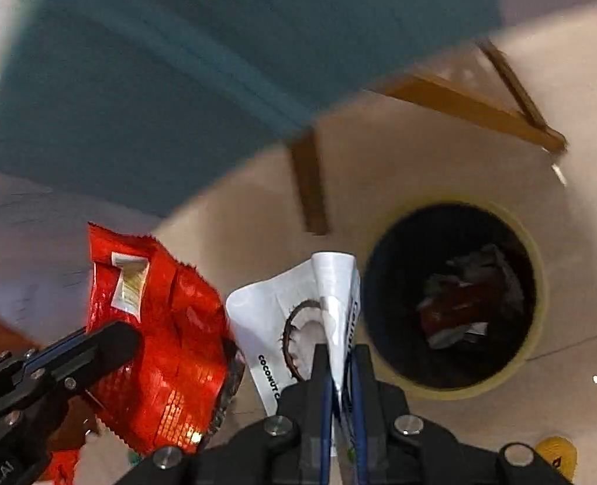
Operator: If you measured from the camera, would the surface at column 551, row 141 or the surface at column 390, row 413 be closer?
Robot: The surface at column 390, row 413
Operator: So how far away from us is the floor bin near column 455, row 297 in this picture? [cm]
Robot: 51.8 cm
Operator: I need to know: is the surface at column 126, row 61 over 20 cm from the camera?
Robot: Nope
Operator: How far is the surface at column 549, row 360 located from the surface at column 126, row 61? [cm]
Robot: 62.6 cm
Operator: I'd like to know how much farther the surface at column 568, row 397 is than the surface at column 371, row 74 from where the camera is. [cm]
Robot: 28.1 cm
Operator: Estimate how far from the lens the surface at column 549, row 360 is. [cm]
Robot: 44.7 cm
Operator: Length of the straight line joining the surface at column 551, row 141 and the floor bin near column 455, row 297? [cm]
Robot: 30.4 cm
